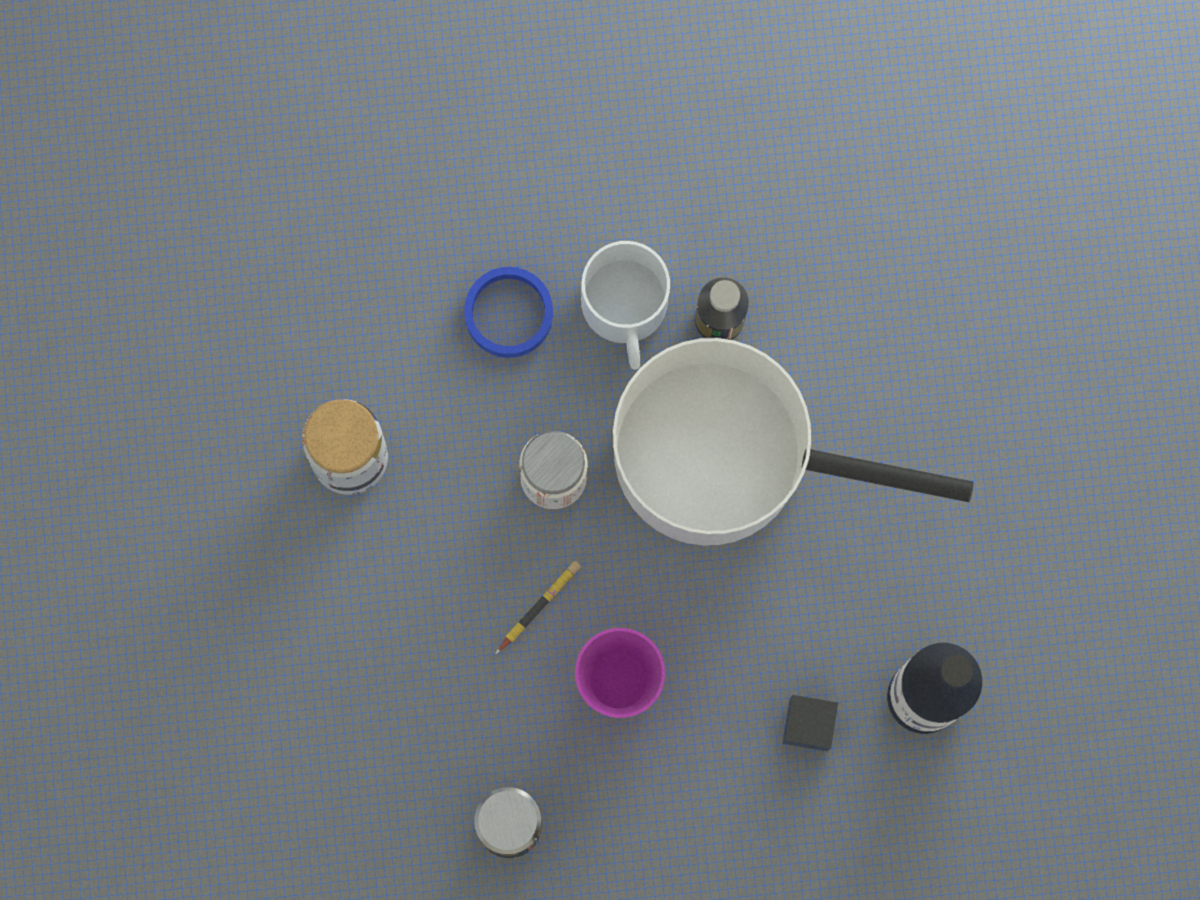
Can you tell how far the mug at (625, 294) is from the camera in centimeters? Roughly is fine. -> 360 centimeters
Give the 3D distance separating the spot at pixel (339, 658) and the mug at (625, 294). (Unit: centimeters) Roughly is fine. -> 48 centimeters
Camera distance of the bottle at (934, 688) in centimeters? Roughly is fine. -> 331 centimeters
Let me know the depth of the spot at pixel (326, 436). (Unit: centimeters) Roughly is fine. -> 343 centimeters
